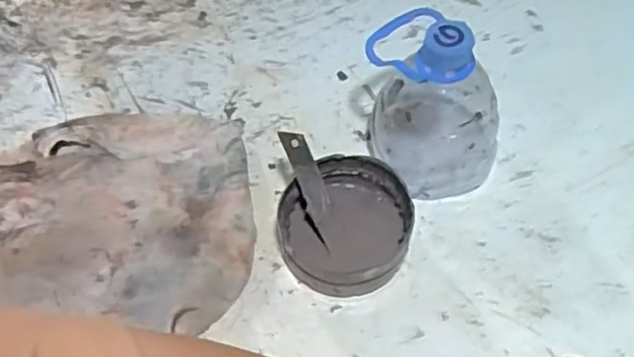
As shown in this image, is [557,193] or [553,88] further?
[553,88]

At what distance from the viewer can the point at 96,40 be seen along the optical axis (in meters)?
0.59

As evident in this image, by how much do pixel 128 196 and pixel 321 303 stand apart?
0.16 metres

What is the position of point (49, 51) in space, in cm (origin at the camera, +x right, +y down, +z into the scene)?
(-24.9, -11.8, 58.8)

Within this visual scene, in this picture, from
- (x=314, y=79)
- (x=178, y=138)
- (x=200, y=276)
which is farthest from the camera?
(x=314, y=79)

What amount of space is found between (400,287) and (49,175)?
26.5 centimetres

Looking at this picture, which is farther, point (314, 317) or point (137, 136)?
point (137, 136)

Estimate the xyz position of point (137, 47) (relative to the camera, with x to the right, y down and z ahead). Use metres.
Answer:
(-0.168, -0.123, 0.591)

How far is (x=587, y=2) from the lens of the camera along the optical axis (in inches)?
24.08

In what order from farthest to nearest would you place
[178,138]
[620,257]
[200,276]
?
1. [178,138]
2. [620,257]
3. [200,276]

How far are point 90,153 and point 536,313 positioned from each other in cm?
34.4

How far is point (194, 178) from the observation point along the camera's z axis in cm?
47.6

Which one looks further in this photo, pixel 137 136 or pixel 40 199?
pixel 137 136

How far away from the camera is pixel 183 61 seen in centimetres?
57.5

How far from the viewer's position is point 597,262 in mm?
455

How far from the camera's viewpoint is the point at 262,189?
1.616 feet

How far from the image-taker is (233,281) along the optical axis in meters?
0.43

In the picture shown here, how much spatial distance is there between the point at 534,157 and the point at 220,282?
0.27m

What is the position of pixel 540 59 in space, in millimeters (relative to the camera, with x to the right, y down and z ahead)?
(203, -109, 576)

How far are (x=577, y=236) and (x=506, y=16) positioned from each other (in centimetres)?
23.9

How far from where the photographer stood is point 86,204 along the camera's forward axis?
0.46m

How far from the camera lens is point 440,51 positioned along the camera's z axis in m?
0.40

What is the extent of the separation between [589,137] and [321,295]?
0.855ft
